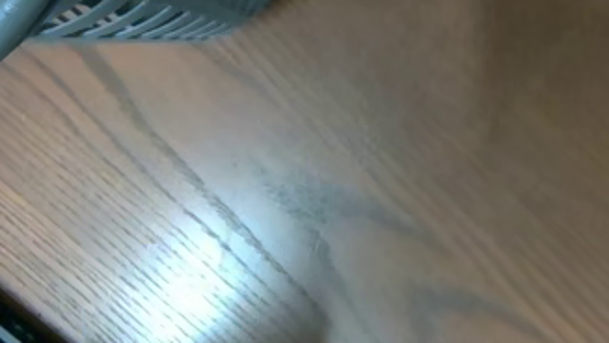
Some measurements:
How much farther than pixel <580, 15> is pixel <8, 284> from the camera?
Looks like 2.4 in.
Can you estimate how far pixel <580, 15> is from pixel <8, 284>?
Just about 15.1 in.
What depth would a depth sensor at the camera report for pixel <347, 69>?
Maybe 14.1 in.
